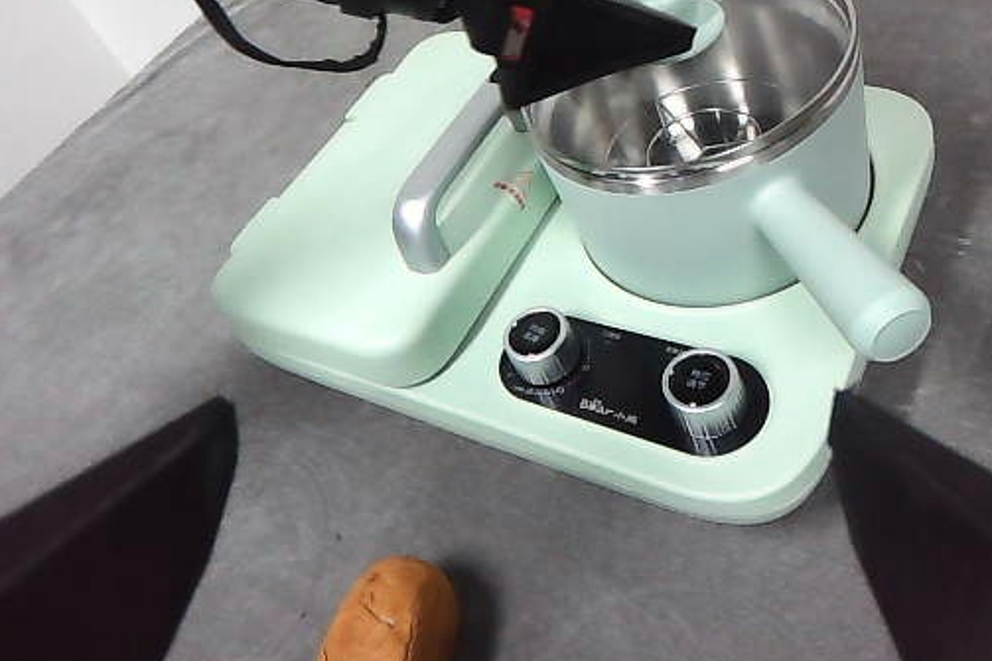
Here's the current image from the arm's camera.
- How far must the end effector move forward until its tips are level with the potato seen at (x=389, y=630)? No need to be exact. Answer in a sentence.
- Projected onto the approach axis, the distance from the fingertips to the potato seen at (x=389, y=630) comes to 0.18 m.
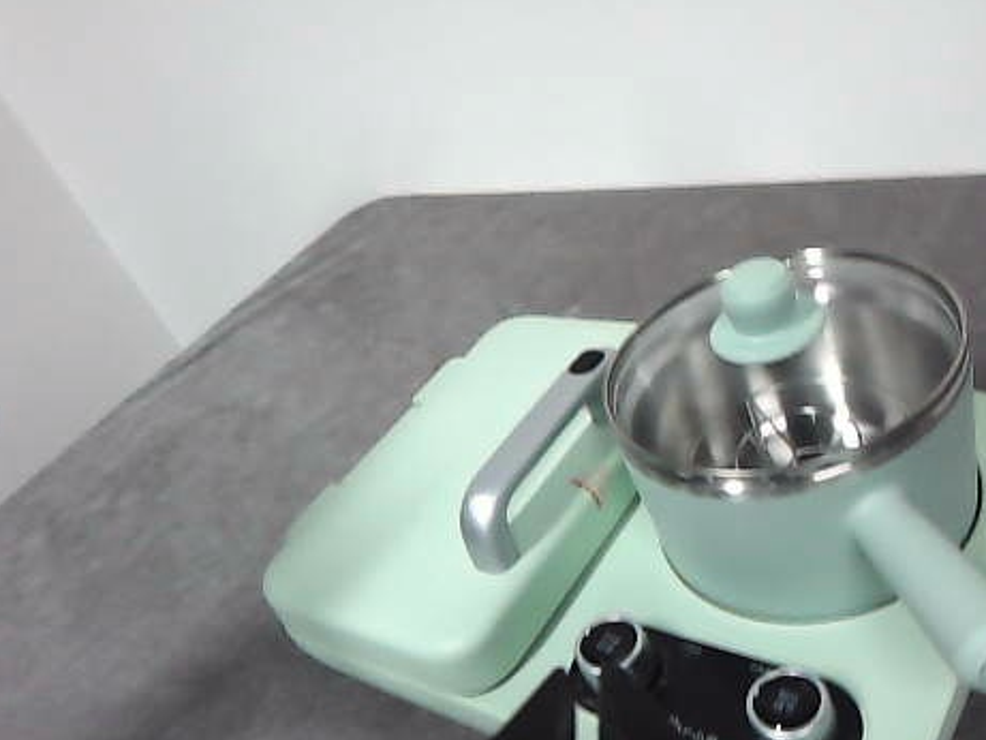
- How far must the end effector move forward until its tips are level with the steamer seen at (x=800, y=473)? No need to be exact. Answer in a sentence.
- Projected onto the approach axis, the distance from the fingertips to the steamer seen at (x=800, y=473) comes to 0.24 m.
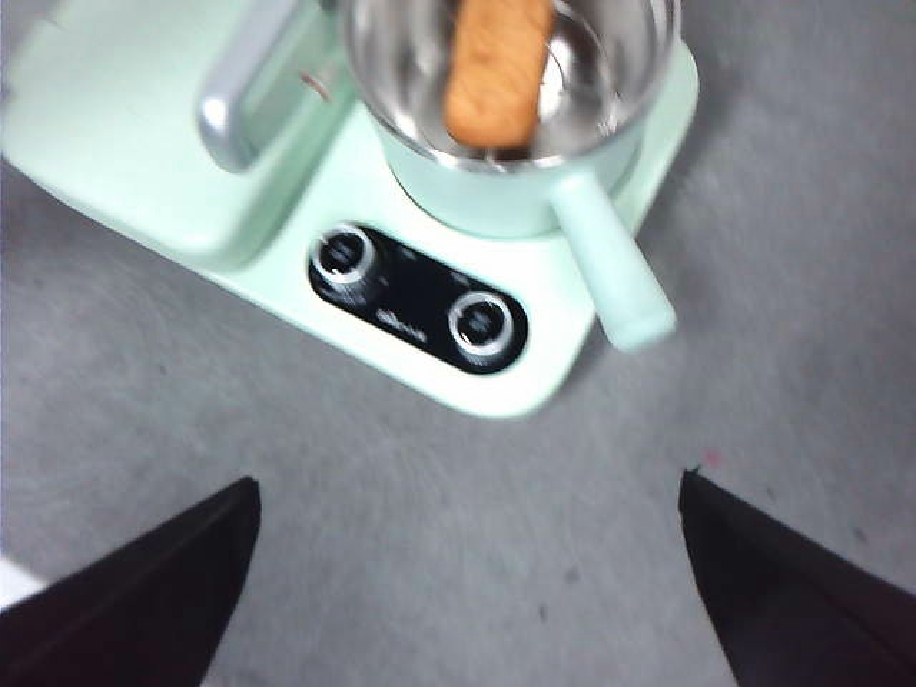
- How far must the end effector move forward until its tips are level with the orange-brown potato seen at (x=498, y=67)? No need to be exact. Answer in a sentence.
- Projected onto the approach axis, the distance from the fingertips to the orange-brown potato seen at (x=498, y=67) comes to 0.22 m.
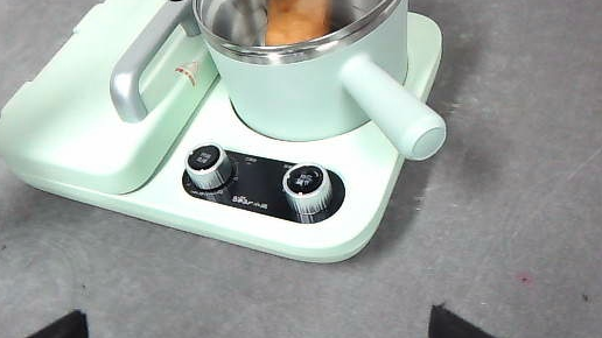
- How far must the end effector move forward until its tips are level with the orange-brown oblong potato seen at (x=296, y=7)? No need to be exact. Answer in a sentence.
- Projected onto the approach axis, the distance from the fingertips to the orange-brown oblong potato seen at (x=296, y=7) comes to 0.30 m.
